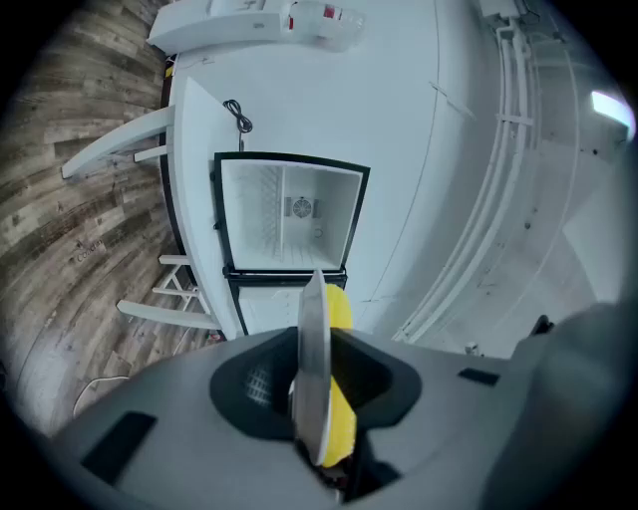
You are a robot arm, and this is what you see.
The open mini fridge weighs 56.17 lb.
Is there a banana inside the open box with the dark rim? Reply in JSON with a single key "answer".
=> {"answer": "no"}
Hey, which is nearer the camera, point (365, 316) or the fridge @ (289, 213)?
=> fridge @ (289, 213)
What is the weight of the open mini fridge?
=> 56.17 lb
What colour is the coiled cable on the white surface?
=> Black
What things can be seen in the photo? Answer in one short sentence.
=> There is an open mini fridge, a clear plastic bottle, a coiled black cable, white chairs, a wood-look floor and a gripper holding something.
